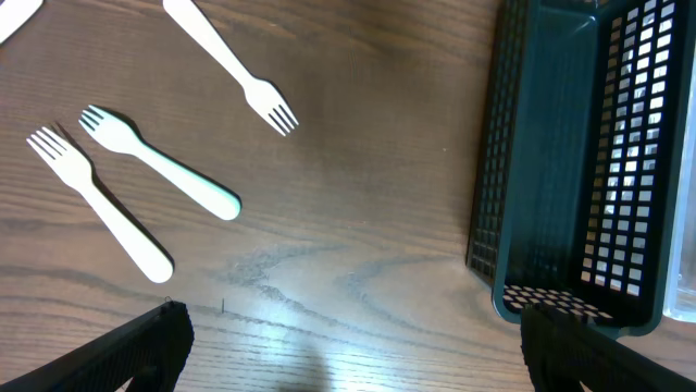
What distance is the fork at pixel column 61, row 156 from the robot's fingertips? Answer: 0.330 m.
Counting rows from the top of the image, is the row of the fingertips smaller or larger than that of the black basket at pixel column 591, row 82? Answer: Larger.
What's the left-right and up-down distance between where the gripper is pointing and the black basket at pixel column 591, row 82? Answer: 0.233 m right, 0.022 m up.
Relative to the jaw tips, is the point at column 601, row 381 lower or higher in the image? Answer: Lower.
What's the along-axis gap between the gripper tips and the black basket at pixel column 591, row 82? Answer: 0.283 m.
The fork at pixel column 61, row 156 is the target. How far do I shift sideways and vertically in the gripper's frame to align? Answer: 0.249 m left, 0.029 m down.
